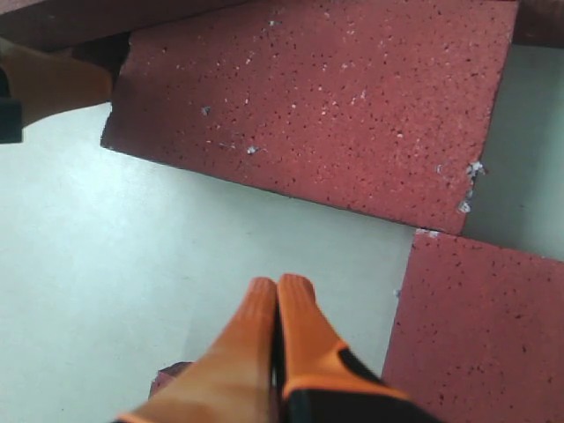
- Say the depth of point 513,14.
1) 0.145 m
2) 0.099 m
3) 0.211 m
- 3
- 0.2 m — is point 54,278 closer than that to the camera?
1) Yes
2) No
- 2
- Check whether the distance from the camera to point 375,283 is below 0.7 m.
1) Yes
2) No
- 1
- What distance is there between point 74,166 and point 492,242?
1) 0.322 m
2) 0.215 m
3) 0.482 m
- 1
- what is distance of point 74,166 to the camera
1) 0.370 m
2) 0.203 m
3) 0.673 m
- 1
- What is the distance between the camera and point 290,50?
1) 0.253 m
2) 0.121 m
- 1
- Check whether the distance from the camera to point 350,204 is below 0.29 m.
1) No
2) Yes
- 2
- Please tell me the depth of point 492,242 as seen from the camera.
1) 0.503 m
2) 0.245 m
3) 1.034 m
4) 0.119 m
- 2
